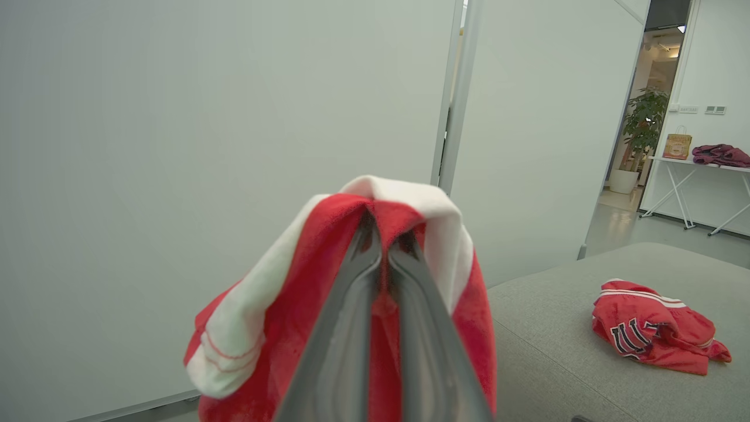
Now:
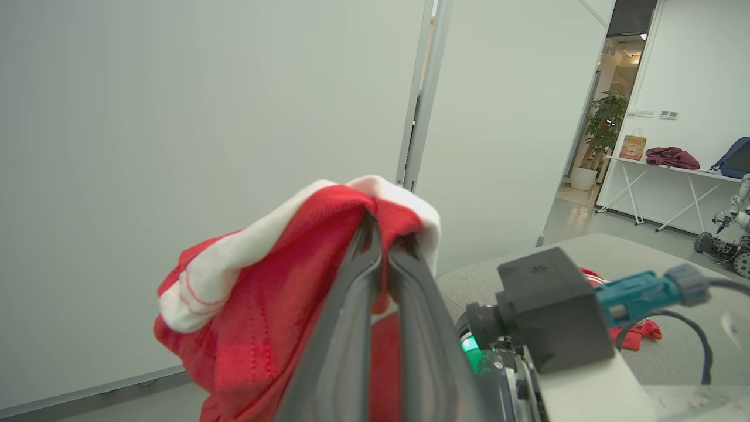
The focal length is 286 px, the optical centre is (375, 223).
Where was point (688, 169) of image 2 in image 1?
[742, 167]
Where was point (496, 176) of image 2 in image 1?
[533, 184]
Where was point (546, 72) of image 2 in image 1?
[582, 75]
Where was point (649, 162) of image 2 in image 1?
[697, 161]
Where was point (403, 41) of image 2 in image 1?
[433, 55]
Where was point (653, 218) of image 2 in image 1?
[704, 222]
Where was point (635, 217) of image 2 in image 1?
[684, 221]
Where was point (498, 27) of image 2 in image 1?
[530, 33]
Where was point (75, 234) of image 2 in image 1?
[126, 257]
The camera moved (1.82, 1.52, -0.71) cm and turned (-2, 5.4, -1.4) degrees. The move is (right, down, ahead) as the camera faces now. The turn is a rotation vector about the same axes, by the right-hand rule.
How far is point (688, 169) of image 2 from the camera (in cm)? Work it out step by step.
In image 1: (742, 167)
Lens distortion: too large to triangulate
Depth ~ 275.9 cm
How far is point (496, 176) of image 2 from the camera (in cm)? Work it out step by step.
In image 1: (533, 184)
Lens distortion: small
Corrected for the turn = (533, 184) rotated by (2, -5.4, 1.4) degrees = (501, 179)
Disparity in x = 501 - 496 = 5 px, too small to triangulate
Depth ~ 106.5 cm
